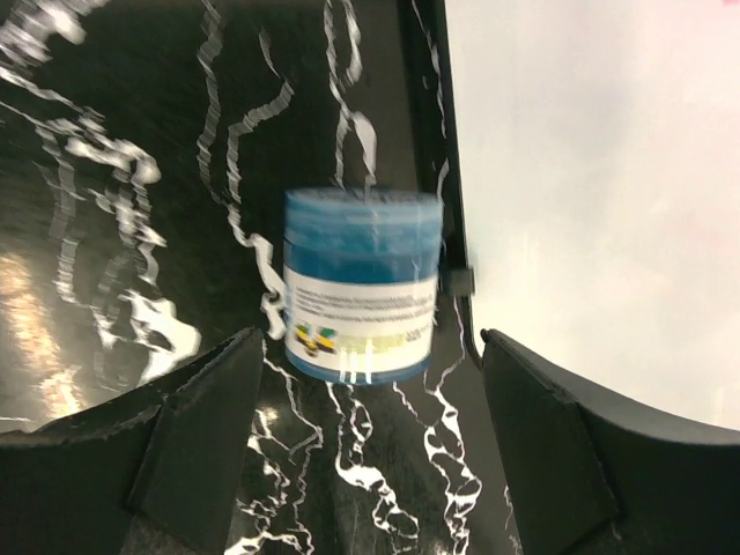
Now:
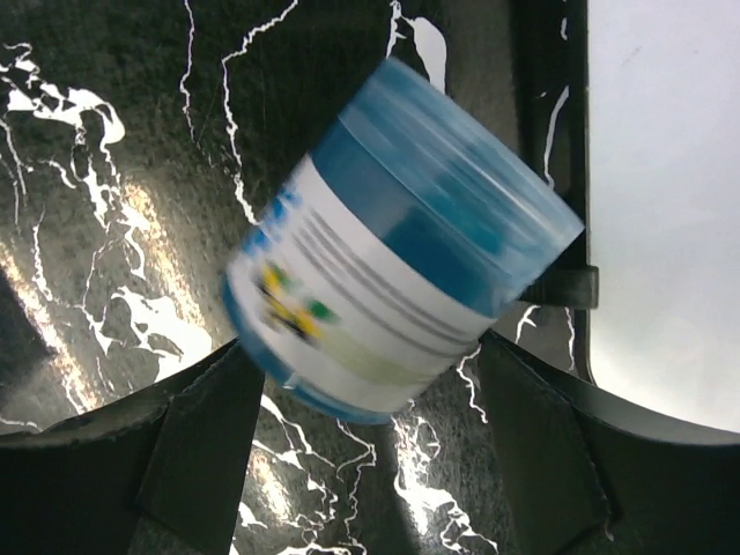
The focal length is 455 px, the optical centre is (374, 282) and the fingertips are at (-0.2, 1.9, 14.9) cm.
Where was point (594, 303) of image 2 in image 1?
[473, 289]
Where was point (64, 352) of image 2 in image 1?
[70, 347]
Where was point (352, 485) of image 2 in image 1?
[301, 467]
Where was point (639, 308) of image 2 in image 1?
[498, 290]
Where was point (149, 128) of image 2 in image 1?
[173, 172]
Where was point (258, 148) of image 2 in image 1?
[253, 193]
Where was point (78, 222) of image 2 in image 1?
[104, 238]
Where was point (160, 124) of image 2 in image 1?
[180, 169]
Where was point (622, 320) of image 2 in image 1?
[490, 298]
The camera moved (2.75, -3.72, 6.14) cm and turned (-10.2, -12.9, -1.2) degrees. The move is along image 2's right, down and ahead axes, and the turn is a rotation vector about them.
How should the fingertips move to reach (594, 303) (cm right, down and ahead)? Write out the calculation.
Match in image 1: (473, 289)
Lens distortion: small
With the camera's turn undone = (473, 289) rotated by (10.2, 12.9, 1.2) degrees = (591, 208)
Parallax in y = 208 - 303 = -95 px
Pixels from centre = 208 - 282 = -74 px
Depth = (focal length · move down - pixels from centre · move ahead) / parallax = (455 · (-3.72) - (-74) · 6.14) / (-95) = (-1692.6 - (-454.36)) / (-95) = -1238.24 / (-95) = 13.0 cm
Right of the camera = (x - centre x) · depth / focal length = (594 - 374) · 13.0 / 455 = 6.3 cm
Down from the camera = (y - centre y) · depth / focal length = (303 - 282) · 13.0 / 455 = 0.6 cm
Offset = (right, down, depth) - fingertips = (6.3, 0.6, 13.0) - (-0.2, 1.9, 14.9) = (6.5, -1.3, -1.9) cm
If I closed now, would that point be between the fingertips? no
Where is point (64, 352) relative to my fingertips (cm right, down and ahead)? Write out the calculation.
Match in image 1: (70, 347)
Lens distortion: small
With the camera's turn undone = (70, 347) rotated by (10.2, 12.9, 1.2) degrees = (202, 258)
Parallax in x = 202 - 64 = 138 px
Pixels from centre = 202 - 374 = -172 px
Depth = (focal length · move right - pixels from centre · move ahead) / parallax = (455 · 2.75 - (-172) · 6.14) / 138 = (1251.25 - (-1056.08)) / 138 = 2307.33 / 138 = 16.7 cm
Right of the camera ≈ -11.6 cm
Down from the camera ≈ 2.6 cm
Offset = (right, down, depth) - fingertips = (-11.6, 2.6, 16.7) - (-0.2, 1.9, 14.9) = (-11.4, 0.7, 1.8) cm
If I closed now, would that point be between the fingertips? no
